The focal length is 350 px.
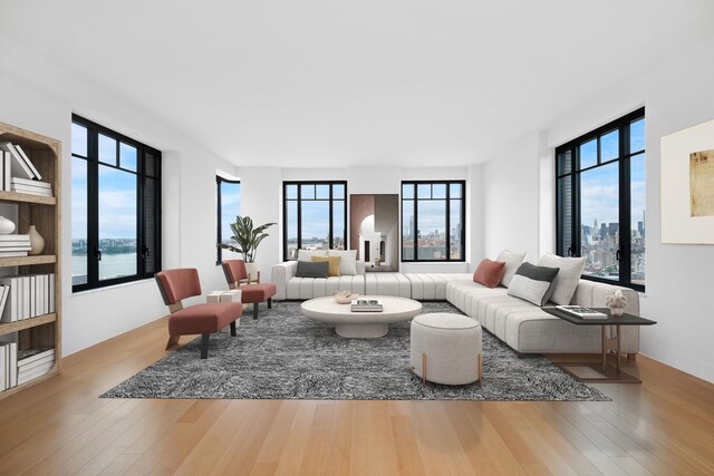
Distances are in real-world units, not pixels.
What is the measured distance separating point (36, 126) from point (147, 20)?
156 cm

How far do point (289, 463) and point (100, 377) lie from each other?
213 centimetres

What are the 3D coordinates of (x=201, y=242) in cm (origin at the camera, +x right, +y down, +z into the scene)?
(-268, 8, 609)

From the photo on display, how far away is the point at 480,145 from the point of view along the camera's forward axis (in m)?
6.25

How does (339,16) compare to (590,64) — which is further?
(590,64)

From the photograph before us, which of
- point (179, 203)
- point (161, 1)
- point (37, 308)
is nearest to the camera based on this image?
point (161, 1)

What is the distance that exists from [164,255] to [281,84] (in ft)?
11.1

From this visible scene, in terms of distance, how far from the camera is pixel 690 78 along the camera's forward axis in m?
3.04

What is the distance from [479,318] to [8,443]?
419cm

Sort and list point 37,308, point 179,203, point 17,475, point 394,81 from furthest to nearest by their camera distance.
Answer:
1. point 179,203
2. point 394,81
3. point 37,308
4. point 17,475

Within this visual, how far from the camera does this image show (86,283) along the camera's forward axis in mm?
4027

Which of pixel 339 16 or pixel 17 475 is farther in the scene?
pixel 339 16

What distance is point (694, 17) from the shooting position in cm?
256

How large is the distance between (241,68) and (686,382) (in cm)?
463

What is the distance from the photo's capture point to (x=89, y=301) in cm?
383

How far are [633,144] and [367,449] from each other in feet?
13.9

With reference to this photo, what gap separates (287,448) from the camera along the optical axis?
6.40ft

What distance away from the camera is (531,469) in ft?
5.78

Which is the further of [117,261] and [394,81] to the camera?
[117,261]

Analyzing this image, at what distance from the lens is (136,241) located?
5012 millimetres

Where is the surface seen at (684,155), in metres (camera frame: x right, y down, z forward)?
(2.77, -0.70, 2.99)

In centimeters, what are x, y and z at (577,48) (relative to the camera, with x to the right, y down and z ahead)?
(185, -159, 297)

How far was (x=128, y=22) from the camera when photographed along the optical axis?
261 cm
